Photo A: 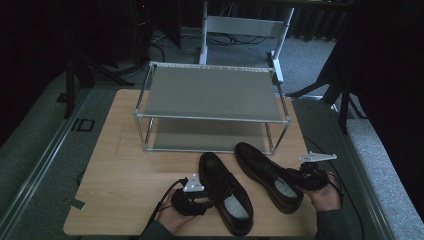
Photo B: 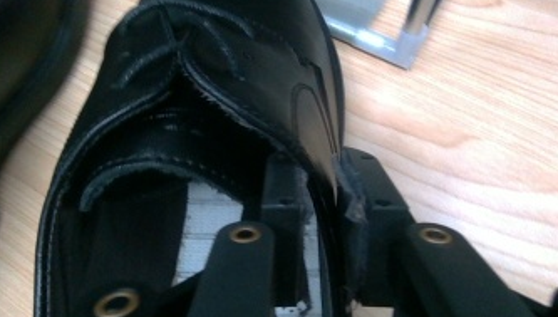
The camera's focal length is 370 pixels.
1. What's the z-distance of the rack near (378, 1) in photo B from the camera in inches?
8.9 inches
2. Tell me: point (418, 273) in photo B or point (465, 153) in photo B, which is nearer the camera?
point (418, 273) in photo B
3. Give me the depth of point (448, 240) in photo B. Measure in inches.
2.8 inches
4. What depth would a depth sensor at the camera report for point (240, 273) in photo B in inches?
2.4 inches
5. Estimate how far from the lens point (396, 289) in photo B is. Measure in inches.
3.0 inches
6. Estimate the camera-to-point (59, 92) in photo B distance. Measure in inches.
8.6 inches
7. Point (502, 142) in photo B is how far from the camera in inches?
7.4 inches
